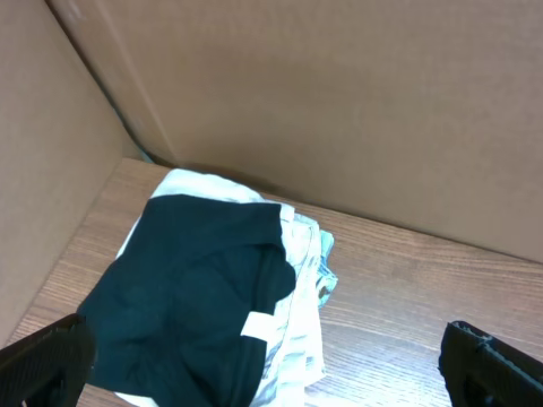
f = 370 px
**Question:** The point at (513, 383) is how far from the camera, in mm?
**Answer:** 69 millimetres, roughly.

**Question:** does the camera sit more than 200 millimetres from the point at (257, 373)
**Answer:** yep

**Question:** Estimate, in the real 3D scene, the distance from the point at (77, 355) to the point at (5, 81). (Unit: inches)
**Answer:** My estimate is 16.5 inches.

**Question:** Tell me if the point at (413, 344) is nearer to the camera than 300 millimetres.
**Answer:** nope

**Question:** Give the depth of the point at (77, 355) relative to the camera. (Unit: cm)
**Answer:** That's 8.7 centimetres.

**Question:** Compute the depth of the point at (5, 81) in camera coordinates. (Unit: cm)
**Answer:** It's roughly 38.9 centimetres from the lens.

